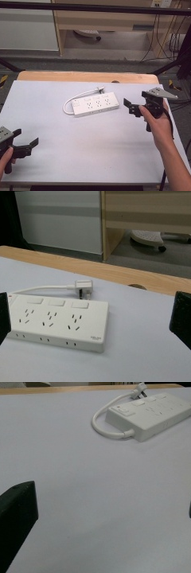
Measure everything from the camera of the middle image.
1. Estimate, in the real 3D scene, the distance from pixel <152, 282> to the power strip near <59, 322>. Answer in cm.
That's roughly 25.1 cm.
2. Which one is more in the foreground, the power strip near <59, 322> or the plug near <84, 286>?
Looks like the power strip.
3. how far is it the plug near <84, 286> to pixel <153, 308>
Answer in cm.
Somewhere around 13.4 cm.
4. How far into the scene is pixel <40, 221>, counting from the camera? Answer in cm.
163.2 cm or so.
